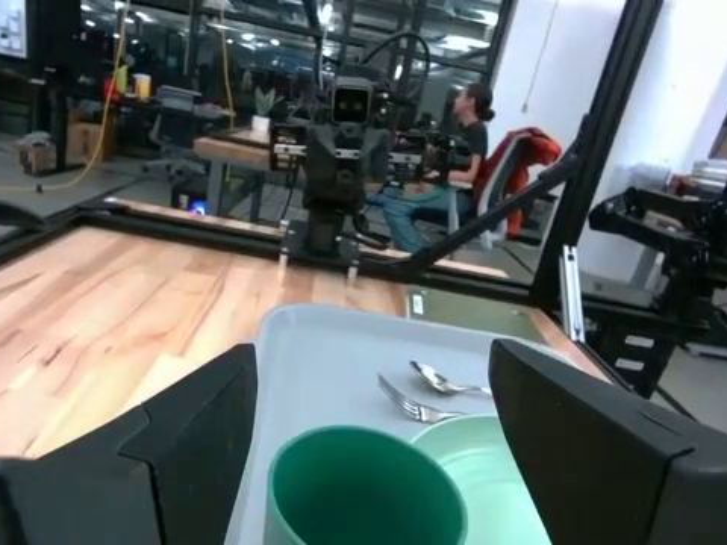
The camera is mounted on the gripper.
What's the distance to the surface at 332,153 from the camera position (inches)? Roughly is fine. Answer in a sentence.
The range from the camera to the surface at 332,153 is 22 inches.
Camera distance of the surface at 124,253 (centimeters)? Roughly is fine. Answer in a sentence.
The range from the camera to the surface at 124,253 is 65 centimeters.
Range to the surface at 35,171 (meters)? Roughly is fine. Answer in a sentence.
The camera sees the surface at 35,171 at a depth of 4.21 meters.
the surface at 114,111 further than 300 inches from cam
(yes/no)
no
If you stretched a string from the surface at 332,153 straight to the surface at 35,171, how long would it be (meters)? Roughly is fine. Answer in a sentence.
Measured point to point, the surface at 332,153 and the surface at 35,171 are 4.76 meters apart.
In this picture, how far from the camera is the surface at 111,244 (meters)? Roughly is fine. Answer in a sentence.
The surface at 111,244 appears at a camera distance of 0.67 meters.
